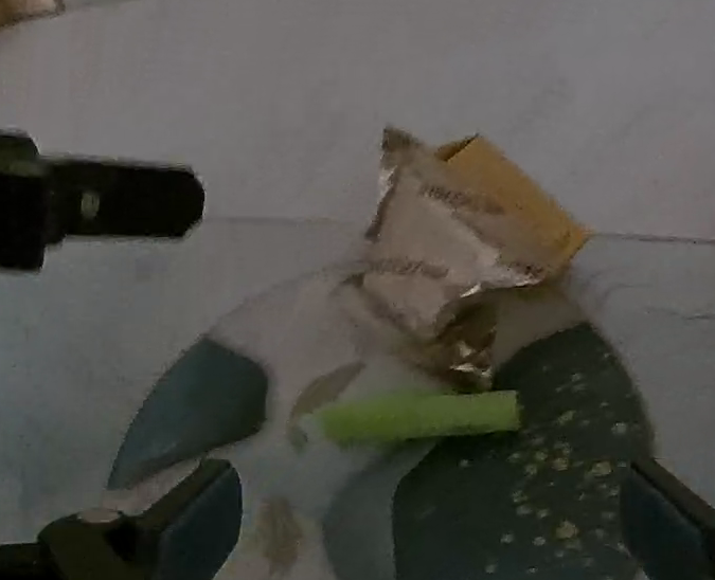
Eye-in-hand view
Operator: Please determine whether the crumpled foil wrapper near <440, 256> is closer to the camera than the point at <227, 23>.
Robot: Yes.
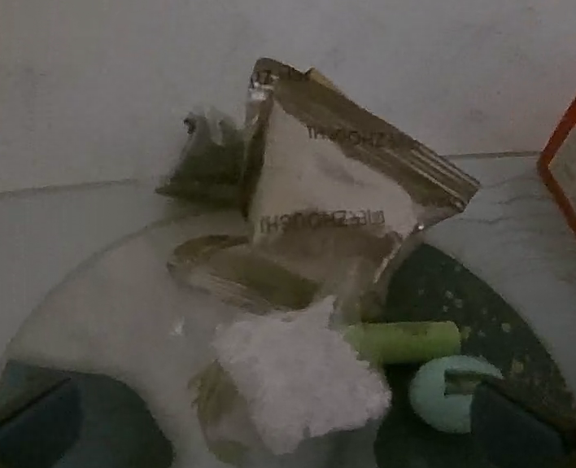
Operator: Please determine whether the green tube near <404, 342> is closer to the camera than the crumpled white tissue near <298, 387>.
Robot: No.
